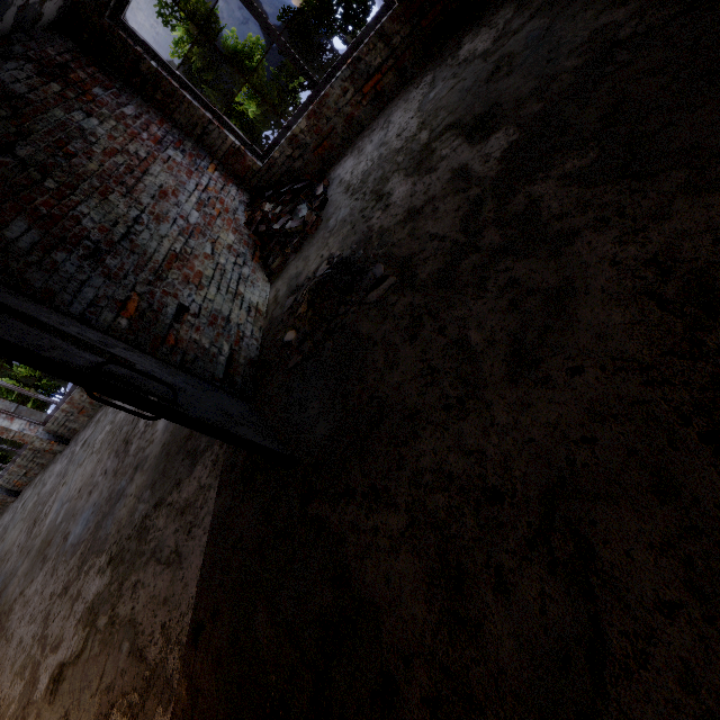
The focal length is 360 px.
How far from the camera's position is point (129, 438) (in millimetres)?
5816

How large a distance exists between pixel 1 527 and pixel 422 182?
52.1 ft

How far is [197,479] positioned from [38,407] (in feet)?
145

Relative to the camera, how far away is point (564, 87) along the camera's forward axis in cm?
244

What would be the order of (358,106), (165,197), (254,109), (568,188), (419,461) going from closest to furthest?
1. (419,461)
2. (568,188)
3. (165,197)
4. (358,106)
5. (254,109)

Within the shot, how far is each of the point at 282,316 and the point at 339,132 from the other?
3.12m

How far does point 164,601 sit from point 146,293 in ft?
8.16

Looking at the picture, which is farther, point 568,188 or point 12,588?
point 12,588

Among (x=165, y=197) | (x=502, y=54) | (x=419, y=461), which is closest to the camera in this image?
(x=419, y=461)

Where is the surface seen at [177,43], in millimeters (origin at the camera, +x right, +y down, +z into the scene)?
(-8688, -15051, 17109)

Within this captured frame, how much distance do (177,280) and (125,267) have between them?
458mm

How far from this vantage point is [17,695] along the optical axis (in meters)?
3.84

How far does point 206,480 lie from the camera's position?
3.25 metres

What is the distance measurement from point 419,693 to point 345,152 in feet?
19.1

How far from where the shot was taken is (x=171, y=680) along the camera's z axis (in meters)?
2.26

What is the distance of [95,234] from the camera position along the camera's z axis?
304 cm

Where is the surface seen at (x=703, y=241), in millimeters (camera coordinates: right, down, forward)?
(1314, -454, 1376)

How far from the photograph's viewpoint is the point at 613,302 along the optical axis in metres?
1.50

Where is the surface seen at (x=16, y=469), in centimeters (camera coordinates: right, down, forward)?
(-1069, 341, 1120)

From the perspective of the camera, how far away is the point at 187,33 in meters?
16.8

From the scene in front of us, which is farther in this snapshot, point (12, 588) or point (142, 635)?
point (12, 588)

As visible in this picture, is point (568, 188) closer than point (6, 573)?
Yes

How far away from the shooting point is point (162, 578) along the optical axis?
2.94m
